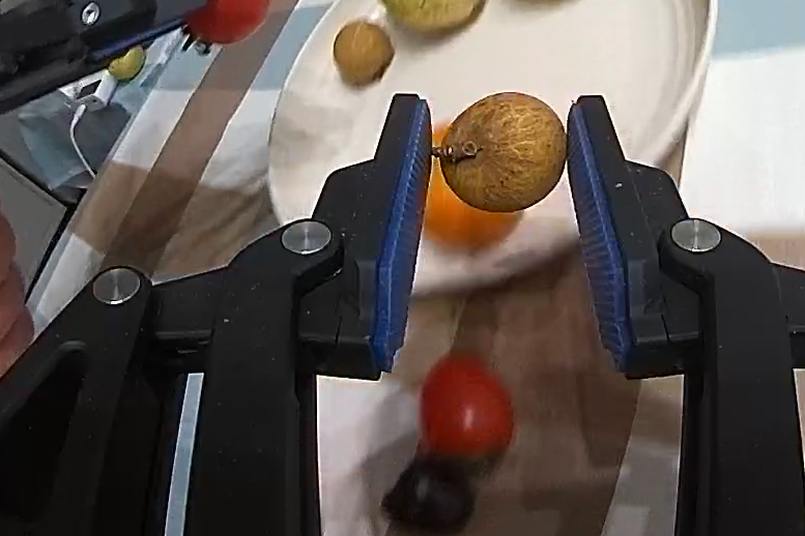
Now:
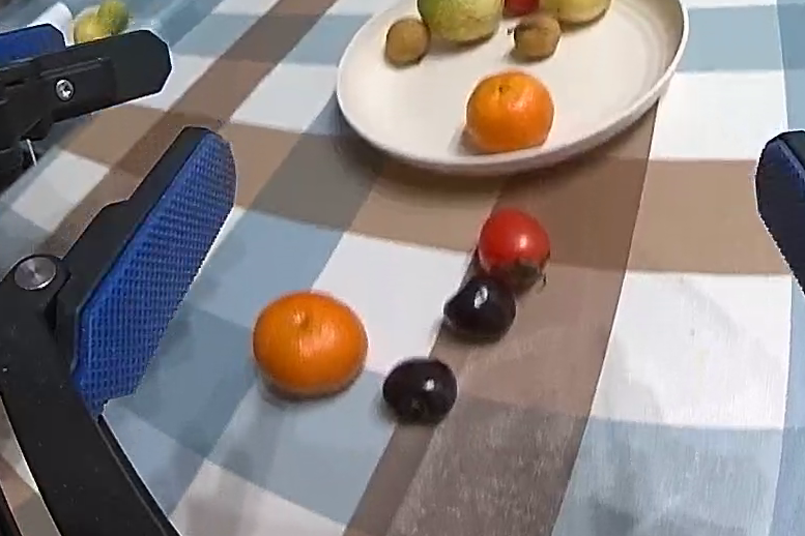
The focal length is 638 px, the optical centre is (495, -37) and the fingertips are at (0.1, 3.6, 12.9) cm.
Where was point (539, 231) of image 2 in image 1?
[499, 396]
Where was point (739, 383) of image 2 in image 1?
out of view
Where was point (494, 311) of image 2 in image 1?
[441, 508]
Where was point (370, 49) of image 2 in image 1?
[315, 71]
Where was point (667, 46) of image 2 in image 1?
[694, 8]
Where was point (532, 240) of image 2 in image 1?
[483, 414]
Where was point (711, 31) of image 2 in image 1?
out of view
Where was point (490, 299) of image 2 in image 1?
[433, 494]
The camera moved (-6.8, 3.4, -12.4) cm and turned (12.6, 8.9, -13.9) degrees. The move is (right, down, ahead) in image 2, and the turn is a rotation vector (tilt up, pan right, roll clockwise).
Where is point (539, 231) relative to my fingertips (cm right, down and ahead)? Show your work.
Same point in image 1: (499, 396)
Lens distortion: too large to triangulate
Estimated depth ≈ 23.1 cm
Right of the camera ≈ 1.7 cm
Down from the camera ≈ 10.4 cm
From the fingertips = (right, down, depth) - fingertips = (1.7, 10.4, 23.1) - (0.1, 3.6, 12.9) = (1.6, 6.8, 10.2) cm
If I closed now, would that point be between the fingertips? no
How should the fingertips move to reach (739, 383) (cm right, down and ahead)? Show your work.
Same point in image 1: out of view, so can't triangulate
Estimated depth ≈ 16.9 cm
Right of the camera ≈ 8.2 cm
Down from the camera ≈ 14.2 cm
From the fingertips = (right, down, depth) - fingertips = (8.2, 14.2, 16.9) - (0.1, 3.6, 12.9) = (8.1, 10.6, 4.0) cm
If I closed now, would that point be between the fingertips? no
